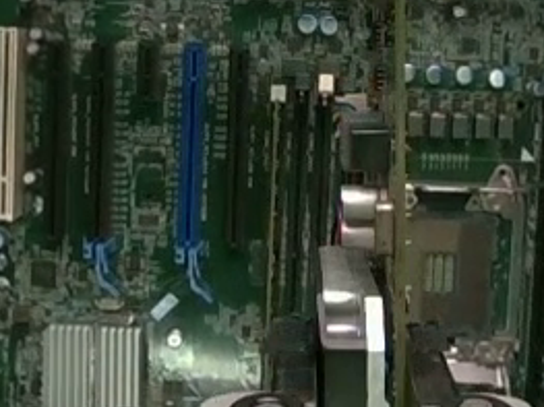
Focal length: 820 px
<question>Does the CPU socket at (451, 246) sit beyond the 20 centimetres mark from the camera? (yes/no)</question>
<answer>Yes.</answer>
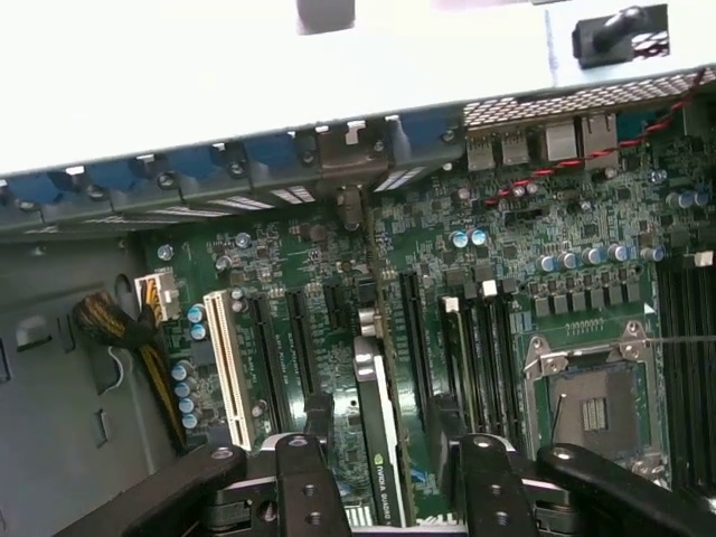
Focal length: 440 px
<question>Does the gpu at (378, 431) sit beyond the 7.1 centimetres mark from the camera? (yes/no)</question>
<answer>Yes.</answer>
